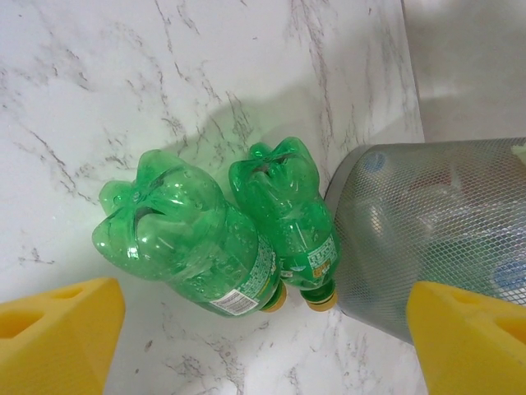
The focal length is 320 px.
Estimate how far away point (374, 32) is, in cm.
37.9
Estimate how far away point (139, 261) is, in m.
0.139
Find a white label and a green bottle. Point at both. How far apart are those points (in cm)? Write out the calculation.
White label: at (236, 304), depth ≈ 18.7 cm
Green bottle: at (173, 230), depth ≈ 13.7 cm
Difference across the image ≈ 5.3 cm
Depth difference = 18.7 - 13.7 = 5.0 cm
Straight-line distance = sqrt(difference across the image^2 + depth difference^2) = sqrt(5.3^2 + 5.0^2) = 7.3 cm
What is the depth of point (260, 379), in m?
0.298
